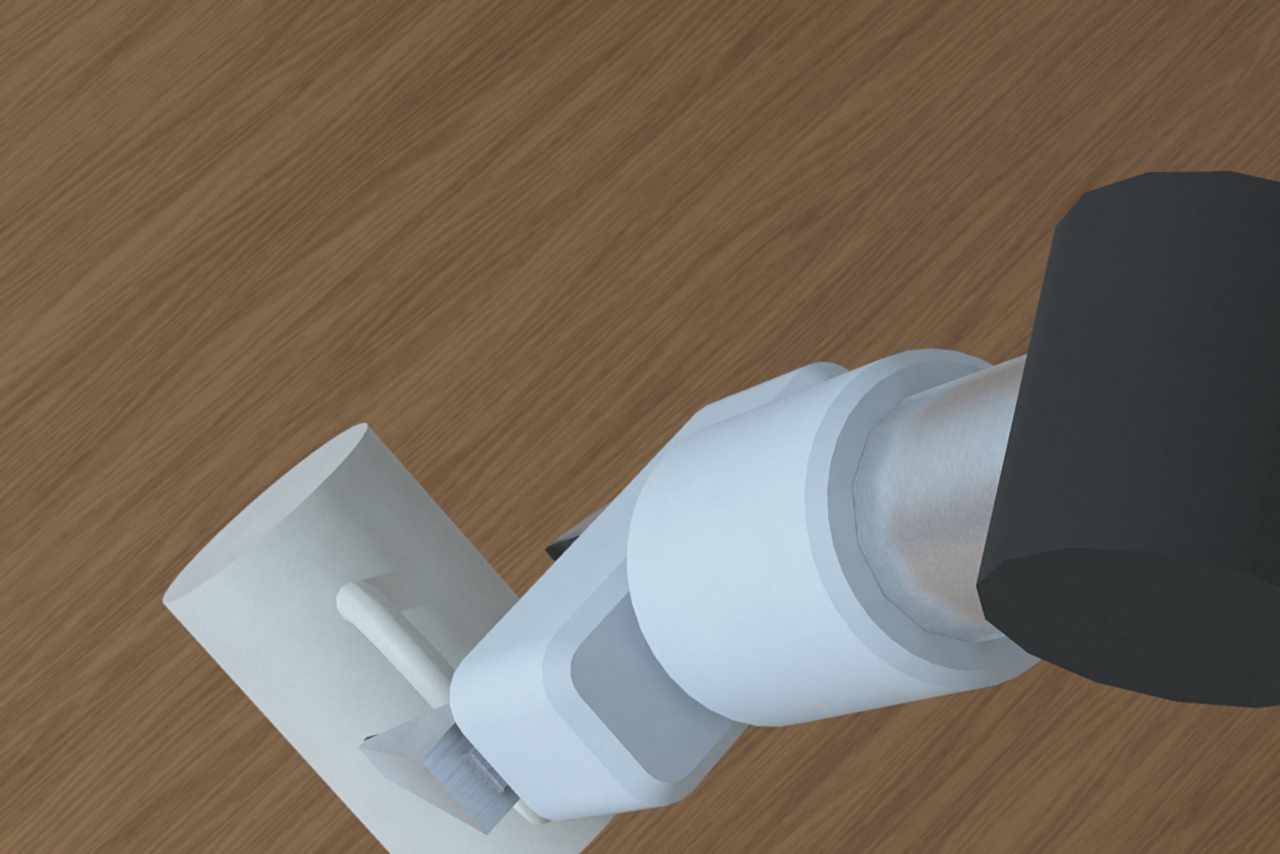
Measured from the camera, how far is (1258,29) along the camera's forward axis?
74.21 inches

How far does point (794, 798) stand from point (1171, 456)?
1254mm

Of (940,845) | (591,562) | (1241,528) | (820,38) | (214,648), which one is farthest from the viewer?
(820,38)

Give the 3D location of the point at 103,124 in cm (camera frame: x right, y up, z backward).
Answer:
(-34.8, 19.6, -186.1)

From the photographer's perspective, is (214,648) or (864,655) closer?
(864,655)

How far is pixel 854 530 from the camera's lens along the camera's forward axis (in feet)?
1.709

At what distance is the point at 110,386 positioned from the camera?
1.785 meters

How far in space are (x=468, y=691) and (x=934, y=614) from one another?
126 mm

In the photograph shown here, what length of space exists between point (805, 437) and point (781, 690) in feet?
0.187

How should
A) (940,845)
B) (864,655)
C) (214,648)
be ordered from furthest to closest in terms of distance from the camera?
(940,845) → (214,648) → (864,655)

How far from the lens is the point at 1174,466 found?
438mm

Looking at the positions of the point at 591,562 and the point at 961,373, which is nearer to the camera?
the point at 961,373

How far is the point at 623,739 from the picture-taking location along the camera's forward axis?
0.574 metres

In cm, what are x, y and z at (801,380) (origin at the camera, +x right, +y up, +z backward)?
(3.5, 1.0, -61.5)

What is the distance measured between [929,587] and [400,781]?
8.16 inches

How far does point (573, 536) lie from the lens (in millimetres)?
721

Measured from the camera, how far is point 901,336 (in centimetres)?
179.6

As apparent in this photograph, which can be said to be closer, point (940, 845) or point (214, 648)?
point (214, 648)

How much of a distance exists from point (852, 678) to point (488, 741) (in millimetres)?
102

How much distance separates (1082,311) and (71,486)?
53.66 inches

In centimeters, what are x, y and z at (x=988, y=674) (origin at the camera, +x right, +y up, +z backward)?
(6.4, -4.6, -53.0)

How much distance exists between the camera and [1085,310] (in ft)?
1.515

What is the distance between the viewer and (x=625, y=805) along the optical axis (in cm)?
58.5
